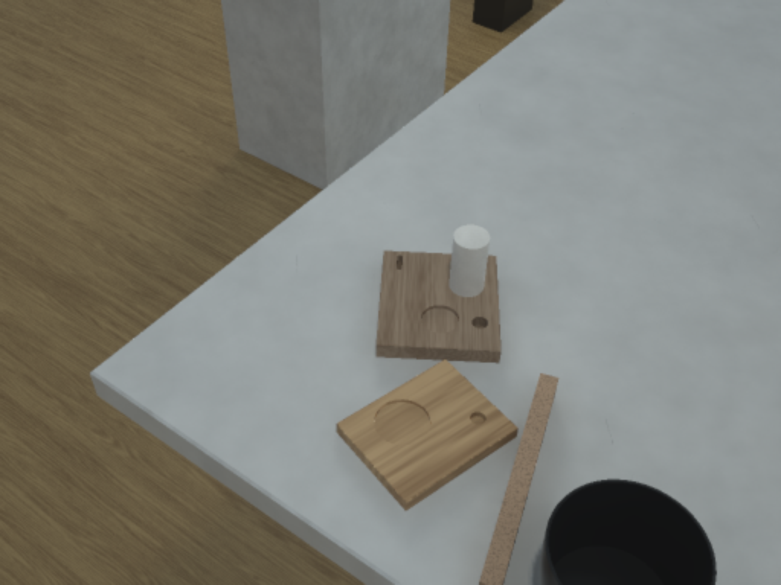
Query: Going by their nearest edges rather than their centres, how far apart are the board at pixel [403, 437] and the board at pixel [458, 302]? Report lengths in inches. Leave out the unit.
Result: 0.3
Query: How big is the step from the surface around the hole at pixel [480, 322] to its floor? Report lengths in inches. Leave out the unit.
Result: 0.4
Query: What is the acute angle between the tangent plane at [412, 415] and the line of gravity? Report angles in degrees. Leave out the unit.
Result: 89
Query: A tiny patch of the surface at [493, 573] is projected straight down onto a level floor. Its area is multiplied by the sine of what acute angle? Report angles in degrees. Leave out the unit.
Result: 90
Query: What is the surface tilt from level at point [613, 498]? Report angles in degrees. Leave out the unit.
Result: 87
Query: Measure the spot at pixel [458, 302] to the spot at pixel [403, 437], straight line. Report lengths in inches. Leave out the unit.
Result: 5.1
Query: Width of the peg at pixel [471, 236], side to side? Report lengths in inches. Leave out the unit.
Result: 1.1
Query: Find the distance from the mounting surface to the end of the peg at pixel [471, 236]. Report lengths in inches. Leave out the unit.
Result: 2.0
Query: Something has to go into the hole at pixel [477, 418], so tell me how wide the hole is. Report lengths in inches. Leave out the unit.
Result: 0.4
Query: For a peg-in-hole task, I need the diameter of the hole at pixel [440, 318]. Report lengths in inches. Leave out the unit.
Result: 1.1
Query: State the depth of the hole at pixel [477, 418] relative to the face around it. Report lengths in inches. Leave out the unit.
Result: 0.2
